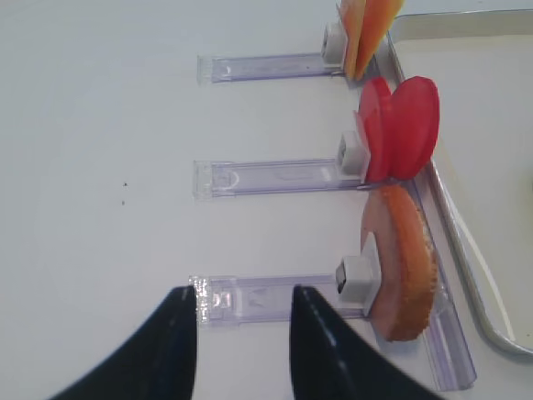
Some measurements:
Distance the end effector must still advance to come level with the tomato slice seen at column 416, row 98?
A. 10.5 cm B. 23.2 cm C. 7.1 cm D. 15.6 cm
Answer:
B
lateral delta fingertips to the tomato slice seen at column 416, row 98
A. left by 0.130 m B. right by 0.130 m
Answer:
B
